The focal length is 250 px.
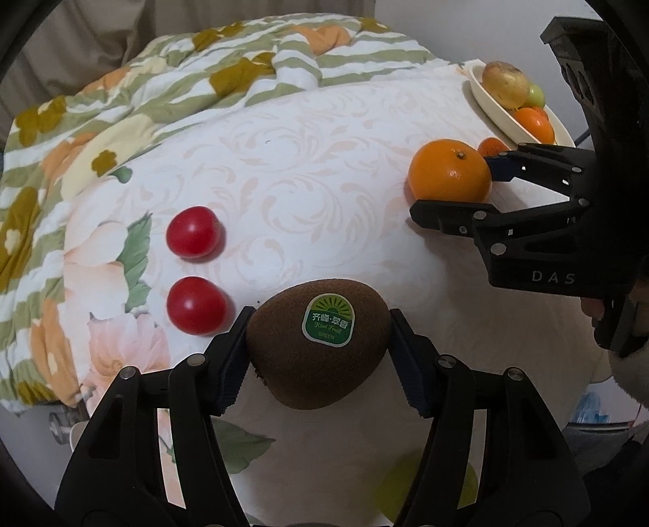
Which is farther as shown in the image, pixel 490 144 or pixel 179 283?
pixel 490 144

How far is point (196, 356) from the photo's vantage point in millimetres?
74

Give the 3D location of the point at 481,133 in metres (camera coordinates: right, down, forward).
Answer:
(0.174, -0.126, 0.213)

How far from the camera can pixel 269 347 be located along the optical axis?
0.274ft

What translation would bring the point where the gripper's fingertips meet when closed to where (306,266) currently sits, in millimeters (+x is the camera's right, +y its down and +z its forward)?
(-10, -25, 14)

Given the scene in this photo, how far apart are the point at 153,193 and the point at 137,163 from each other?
4.9 cm

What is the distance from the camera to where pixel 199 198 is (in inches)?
6.20

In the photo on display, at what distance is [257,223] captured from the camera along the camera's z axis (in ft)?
0.503

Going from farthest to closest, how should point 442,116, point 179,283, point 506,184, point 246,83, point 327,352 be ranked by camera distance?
point 246,83, point 442,116, point 506,184, point 179,283, point 327,352

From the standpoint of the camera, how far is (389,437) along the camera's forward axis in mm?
108

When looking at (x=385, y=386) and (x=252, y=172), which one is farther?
(x=252, y=172)

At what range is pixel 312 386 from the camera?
8.0 cm

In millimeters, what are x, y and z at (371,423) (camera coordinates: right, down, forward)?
(27, 97, 112)

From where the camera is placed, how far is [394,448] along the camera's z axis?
10.5 cm

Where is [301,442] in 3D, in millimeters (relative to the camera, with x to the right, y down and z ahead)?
(-12, 106, 106)

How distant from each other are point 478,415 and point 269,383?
136 millimetres

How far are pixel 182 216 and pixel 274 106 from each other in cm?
13.8

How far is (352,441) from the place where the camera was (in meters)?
0.107

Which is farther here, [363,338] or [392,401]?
[392,401]

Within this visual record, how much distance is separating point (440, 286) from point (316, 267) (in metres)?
0.079

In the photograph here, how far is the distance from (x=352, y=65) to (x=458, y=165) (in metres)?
0.648

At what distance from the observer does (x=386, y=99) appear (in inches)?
8.44

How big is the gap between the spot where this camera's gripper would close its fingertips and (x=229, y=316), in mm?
53

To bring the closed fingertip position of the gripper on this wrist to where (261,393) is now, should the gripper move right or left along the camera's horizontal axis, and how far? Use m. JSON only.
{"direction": "left", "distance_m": 0.033}

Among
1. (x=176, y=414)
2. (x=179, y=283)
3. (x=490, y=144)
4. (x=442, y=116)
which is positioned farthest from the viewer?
(x=442, y=116)

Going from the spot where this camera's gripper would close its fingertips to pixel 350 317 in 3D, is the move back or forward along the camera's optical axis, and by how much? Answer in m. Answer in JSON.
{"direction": "back", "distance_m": 0.042}

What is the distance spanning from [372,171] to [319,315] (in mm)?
125
